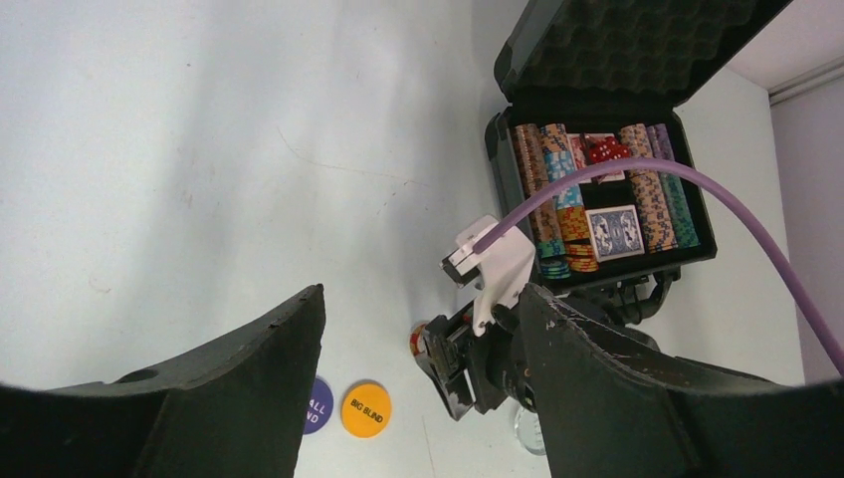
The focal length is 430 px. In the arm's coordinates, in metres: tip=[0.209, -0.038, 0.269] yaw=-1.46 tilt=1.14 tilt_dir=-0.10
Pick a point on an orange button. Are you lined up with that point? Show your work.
Orange button: at (367, 407)
Where the gripper would land if it went straight down: (304, 320)
Gap right in the image: about 0.061 m
Gap up in the image: about -0.079 m
Image right, in the arm's axes = (cos(yaw), sin(yaw)) = (cos(-1.46), sin(-1.46)) = (0.111, -0.994)
Image up, in the arm's axes = (-sin(yaw), cos(yaw)) = (0.994, 0.111)
Move = gap right * image right + gap up * image up = 0.061 * (0.111, -0.994) + (-0.079) * (0.994, 0.111) = (-0.072, -0.069) m
Goal = tip + move = (0.209, -0.038) + (-0.072, -0.069) = (0.137, -0.107) m
Distance to move = sqrt((-0.072)^2 + (-0.069)^2) = 0.100 m
Lined up (within 0.02 m)? 0.100 >= 0.02, so no
